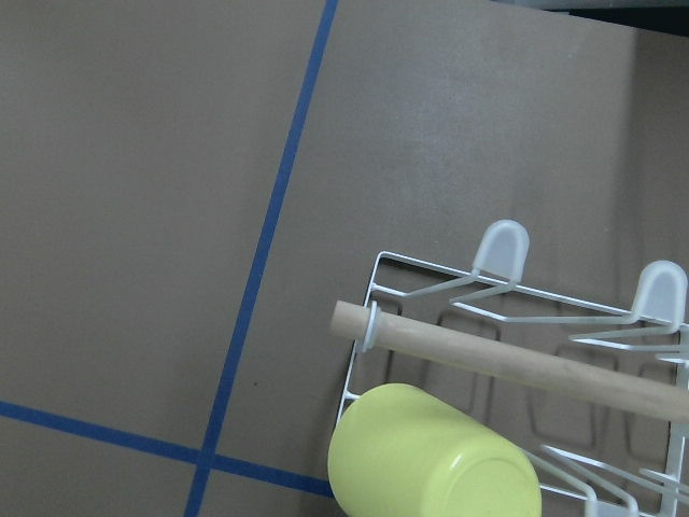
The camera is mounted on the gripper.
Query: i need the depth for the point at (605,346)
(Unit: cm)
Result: Estimated at 35.6 centimetres.
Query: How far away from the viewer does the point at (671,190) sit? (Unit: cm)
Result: Maybe 38.0 centimetres.
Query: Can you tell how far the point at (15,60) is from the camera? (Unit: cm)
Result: About 41.1 centimetres.
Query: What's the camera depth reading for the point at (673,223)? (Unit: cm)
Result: 37.5 centimetres.
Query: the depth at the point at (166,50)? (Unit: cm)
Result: Close to 41.1 centimetres.
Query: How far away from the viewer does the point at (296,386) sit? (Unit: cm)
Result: About 35.4 centimetres from the camera.
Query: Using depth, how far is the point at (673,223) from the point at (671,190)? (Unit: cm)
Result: roughly 2.7 centimetres
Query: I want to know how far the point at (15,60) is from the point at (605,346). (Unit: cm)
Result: The distance is about 51.6 centimetres.
